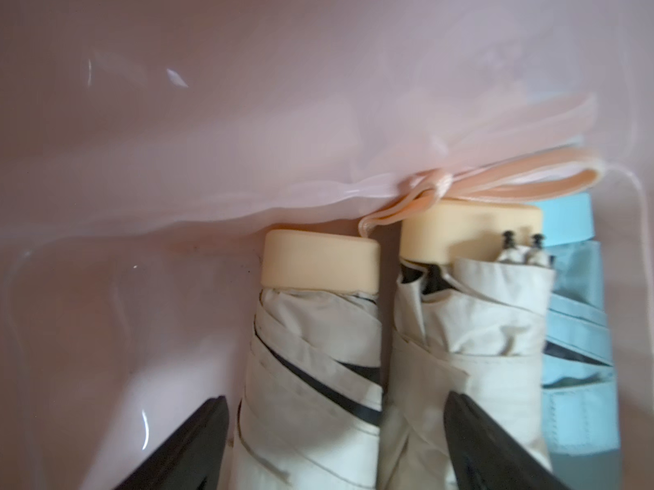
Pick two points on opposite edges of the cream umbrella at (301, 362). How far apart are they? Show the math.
Physical span ≈ 5.4 cm
Edge pixels: (247, 358), (380, 370)
Apparent span = √((380 − 247)² + (370 − 358)²) = 134 px
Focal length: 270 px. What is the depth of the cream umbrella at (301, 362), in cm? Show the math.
Depth = focal length × physical span / apparent span = 270 × 5.4 / 134 = 10.9 cm
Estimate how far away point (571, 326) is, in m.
0.131
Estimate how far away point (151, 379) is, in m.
0.128
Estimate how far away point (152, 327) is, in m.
0.127
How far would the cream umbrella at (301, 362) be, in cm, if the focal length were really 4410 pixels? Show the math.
Depth = focal length × physical span / apparent span = 4410 × 5.4 / 134 = 177.7 cm
